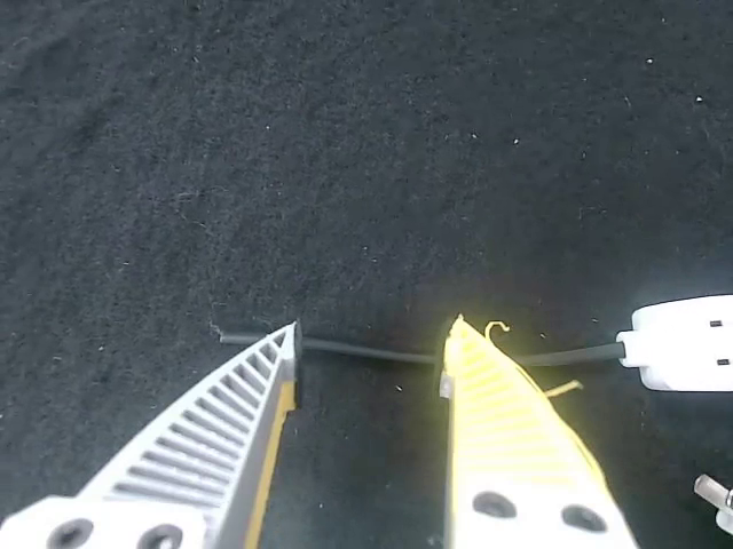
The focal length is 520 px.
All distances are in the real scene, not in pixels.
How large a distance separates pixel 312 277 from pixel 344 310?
15mm

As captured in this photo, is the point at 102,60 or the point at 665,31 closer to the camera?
the point at 102,60

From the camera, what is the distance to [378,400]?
0.164 metres

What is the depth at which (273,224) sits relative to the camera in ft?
0.572

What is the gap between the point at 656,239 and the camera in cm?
18.3

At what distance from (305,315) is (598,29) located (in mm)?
158

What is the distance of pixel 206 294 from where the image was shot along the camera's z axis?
0.551 feet

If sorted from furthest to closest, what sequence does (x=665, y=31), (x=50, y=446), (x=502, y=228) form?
(x=665, y=31), (x=502, y=228), (x=50, y=446)

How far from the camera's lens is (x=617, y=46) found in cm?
20.1

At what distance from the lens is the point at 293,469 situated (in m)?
0.158

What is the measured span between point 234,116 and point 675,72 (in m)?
0.167

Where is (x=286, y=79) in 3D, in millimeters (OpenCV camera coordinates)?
(-24, -67, 186)

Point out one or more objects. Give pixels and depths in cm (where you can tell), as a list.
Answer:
- metal prong [716, 499]: 15.5 cm
- thin black wire [367, 351]

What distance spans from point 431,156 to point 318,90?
0.152 feet

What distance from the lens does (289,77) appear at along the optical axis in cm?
18.7

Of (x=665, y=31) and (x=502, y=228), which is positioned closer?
(x=502, y=228)

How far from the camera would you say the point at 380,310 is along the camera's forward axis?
0.560 feet

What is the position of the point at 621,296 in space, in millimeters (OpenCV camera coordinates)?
(91, 10, 178)
